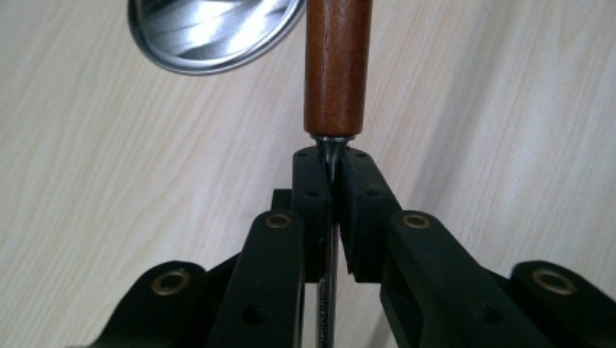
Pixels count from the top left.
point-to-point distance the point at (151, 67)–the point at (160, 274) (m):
0.21
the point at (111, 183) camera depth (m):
0.21
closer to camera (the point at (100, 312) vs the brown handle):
brown handle
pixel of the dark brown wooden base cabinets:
Not found
